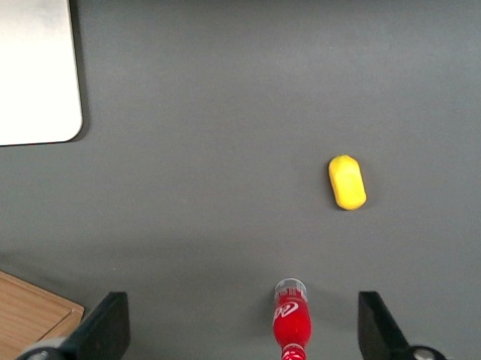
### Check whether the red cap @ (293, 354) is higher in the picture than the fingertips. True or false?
False.

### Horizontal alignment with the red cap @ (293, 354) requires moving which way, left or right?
right

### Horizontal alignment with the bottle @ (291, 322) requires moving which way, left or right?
right

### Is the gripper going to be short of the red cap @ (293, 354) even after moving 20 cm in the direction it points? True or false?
True.

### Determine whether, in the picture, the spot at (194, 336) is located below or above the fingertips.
Below.

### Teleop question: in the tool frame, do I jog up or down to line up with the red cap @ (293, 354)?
down

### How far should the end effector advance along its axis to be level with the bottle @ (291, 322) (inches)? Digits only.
12.9

